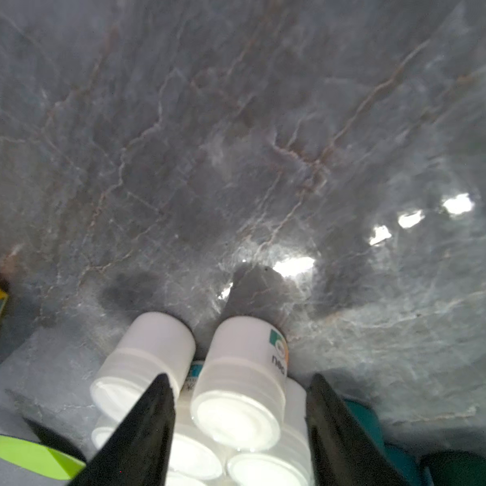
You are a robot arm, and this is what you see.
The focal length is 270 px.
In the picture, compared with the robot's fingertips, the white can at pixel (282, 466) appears lower.
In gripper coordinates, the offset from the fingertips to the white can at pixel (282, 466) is 0.02 m to the right, 0.03 m down and 0.01 m back.
